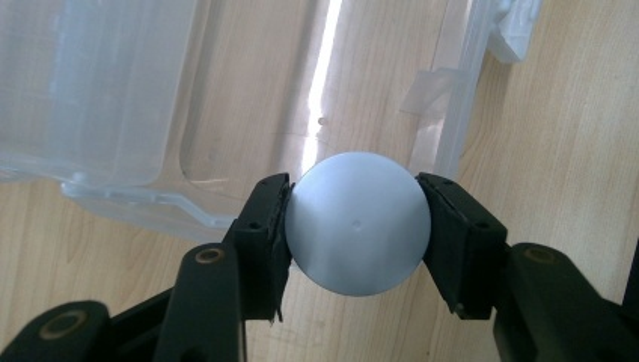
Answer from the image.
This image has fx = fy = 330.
Input: Work out how far pixel (603, 242) is from the camera's viewpoint. [millimetres]
Output: About 222 millimetres
Input: Find the distance between pixel (353, 83) and the camera. [millimetres]
Output: About 241 millimetres
Input: does the white ball @ (357, 222) exceed 100 millimetres in distance from the camera
Return a boolean.
Output: False
Input: Of pixel (603, 144) and pixel (29, 67), which one is farther from the camera?
Output: Pixel (29, 67)
Input: Say which is nearer to the lens: pixel (127, 287) or pixel (440, 227).
Output: Pixel (440, 227)
Input: I want to know how far pixel (128, 263) is from the camera. [millimetres]
Output: About 268 millimetres
